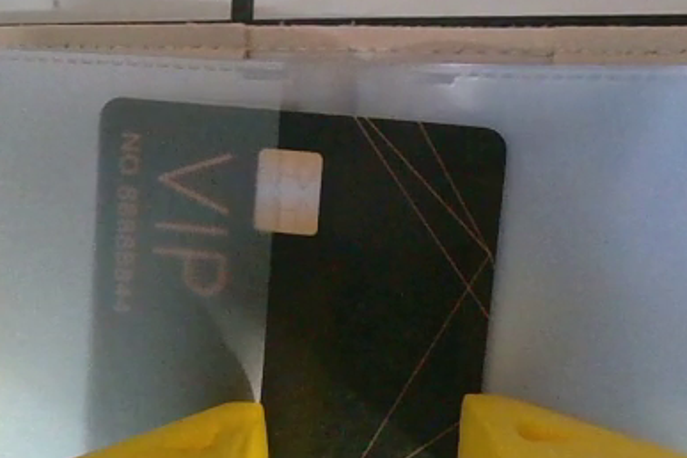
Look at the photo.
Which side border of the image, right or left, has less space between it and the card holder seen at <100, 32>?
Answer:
Left.
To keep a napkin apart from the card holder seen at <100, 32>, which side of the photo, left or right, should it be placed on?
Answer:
Right.
